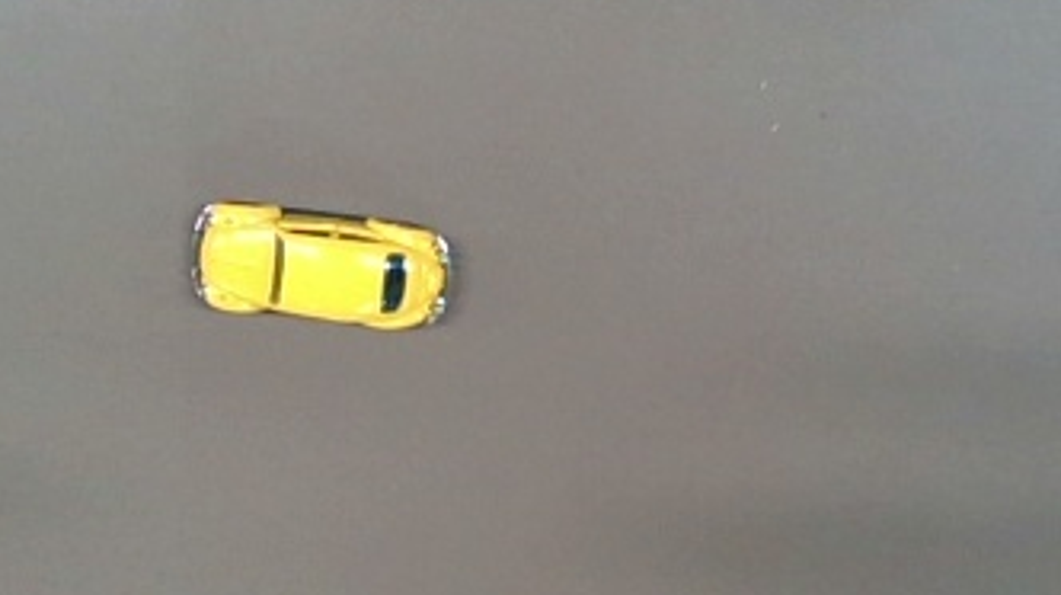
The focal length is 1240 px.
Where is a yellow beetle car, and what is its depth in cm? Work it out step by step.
Location: (321, 267)
Opposite edges: (197, 253), (448, 281)
Size in the image = sqrt((448 - 197)^2 + (281 - 253)^2) = 253 px
Real size: about 10.9 cm
Distance = focal length * real size / size in the image = 1240 * 10.9 / 253 = 53.4 cm
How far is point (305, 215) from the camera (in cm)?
54.3
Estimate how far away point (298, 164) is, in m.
0.546
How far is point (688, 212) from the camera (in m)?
0.545
